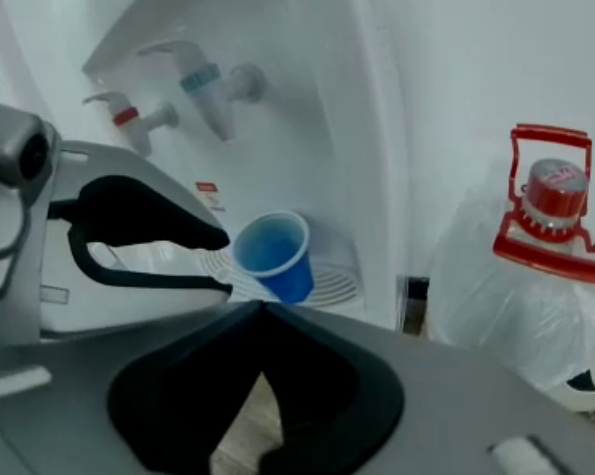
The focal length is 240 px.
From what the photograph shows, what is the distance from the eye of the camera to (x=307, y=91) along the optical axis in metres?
0.14

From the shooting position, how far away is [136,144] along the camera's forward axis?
17.8cm

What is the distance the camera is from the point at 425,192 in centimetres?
39.1

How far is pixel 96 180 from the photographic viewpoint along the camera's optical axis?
0.298 feet

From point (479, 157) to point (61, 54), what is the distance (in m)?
0.96

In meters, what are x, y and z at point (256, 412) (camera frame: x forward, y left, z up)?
(0.569, 0.092, -0.452)

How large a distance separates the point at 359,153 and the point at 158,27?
0.555 feet

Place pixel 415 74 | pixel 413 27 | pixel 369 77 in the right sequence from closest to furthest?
pixel 369 77, pixel 413 27, pixel 415 74

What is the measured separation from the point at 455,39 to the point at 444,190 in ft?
0.76

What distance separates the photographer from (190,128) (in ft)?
0.65

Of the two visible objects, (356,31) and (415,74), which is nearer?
(356,31)

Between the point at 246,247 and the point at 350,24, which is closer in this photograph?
the point at 350,24

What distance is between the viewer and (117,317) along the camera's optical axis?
0.09 metres

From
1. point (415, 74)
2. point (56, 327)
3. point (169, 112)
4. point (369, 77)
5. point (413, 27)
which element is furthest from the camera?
point (415, 74)

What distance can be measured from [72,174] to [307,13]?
14.0 cm

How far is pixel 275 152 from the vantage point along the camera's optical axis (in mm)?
186

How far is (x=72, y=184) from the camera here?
0.08m

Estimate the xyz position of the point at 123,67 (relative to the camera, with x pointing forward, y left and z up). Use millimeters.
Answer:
(149, 157, 150)

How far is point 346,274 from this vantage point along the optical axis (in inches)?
10.17

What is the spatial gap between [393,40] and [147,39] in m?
0.29

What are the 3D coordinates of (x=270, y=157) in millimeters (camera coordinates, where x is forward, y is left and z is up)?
(192, 22, 67)

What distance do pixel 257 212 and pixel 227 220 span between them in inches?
2.25

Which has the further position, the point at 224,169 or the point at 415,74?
the point at 415,74
